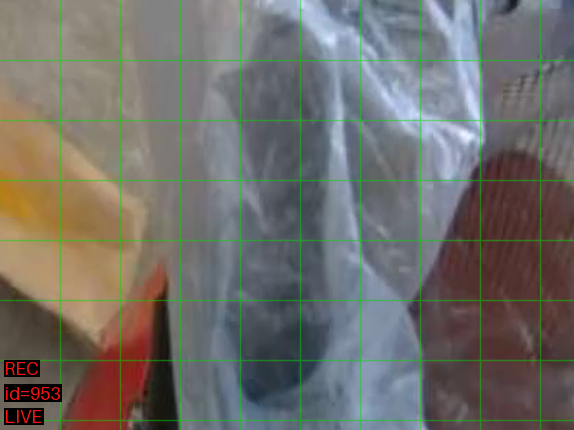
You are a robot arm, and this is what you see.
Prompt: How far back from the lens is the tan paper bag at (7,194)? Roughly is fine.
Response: 40 centimetres

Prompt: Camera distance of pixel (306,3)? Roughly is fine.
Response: 9 centimetres

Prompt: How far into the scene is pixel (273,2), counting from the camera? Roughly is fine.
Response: 9 centimetres

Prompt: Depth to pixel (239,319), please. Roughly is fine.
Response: 9 centimetres

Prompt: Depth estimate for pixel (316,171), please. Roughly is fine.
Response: 9 centimetres

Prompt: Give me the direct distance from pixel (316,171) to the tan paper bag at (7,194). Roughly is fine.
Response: 35 centimetres

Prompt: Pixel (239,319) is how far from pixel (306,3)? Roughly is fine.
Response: 3 centimetres

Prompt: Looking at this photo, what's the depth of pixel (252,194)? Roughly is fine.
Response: 9 centimetres

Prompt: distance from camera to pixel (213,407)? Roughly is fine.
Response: 9 centimetres

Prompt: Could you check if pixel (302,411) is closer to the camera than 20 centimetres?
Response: yes

